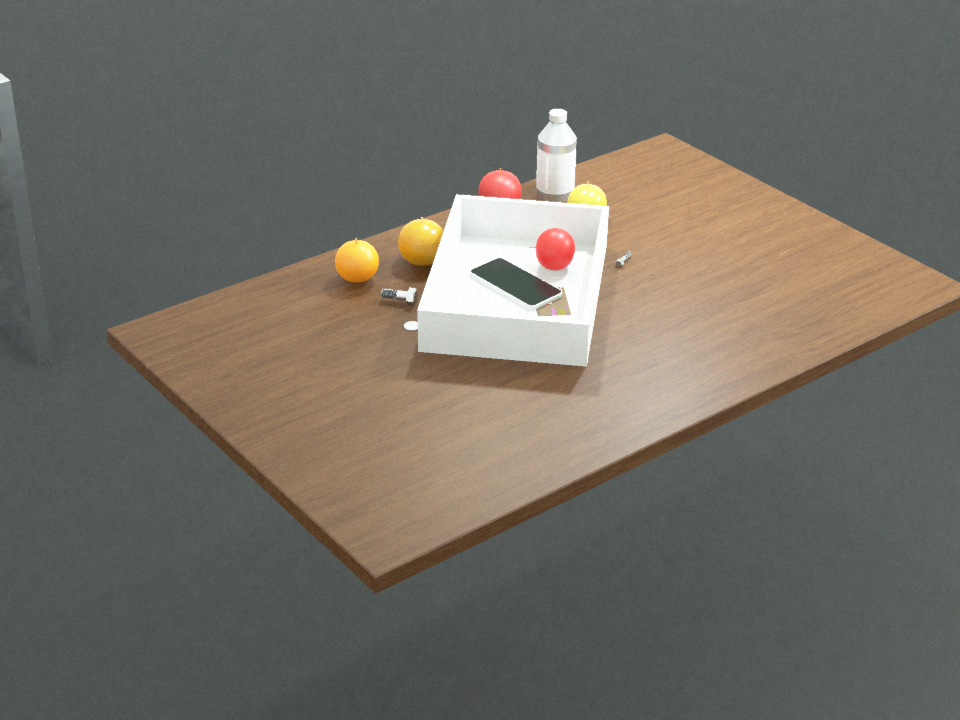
What's the distance from my viewpoint to the bottle at x=556, y=159? Roughly is fine. Reply in plain English. Along the camera's viewing axis, the bottle at x=556, y=159 is 292 cm out.
Camera distance of the phone at x=515, y=283? Roughly is fine. Reply in plain English. The z-distance from the camera to the phone at x=515, y=283 is 271 cm.
Under 600 cm from the camera, the bolt at x=401, y=295? yep
What depth would a depth sensor at the camera report for pixel x=527, y=329? Roughly is fine. Reply in plain English. From the lens, pixel x=527, y=329 is about 251 cm away.
In terms of distance from the camera, does pixel x=625, y=246 exceed pixel x=384, y=190? nope
Now find how far pixel x=513, y=188 is from the bottle at x=556, y=159. Roughly is fine. Reply in plain English. The segment joining the bottle at x=556, y=159 and pixel x=513, y=188 has a length of 10 cm.
Identify the one closer to the camera: pixel x=604, y=198 or pixel x=431, y=201. Reply in plain English. Between pixel x=604, y=198 and pixel x=431, y=201, the lens is nearest to pixel x=604, y=198.
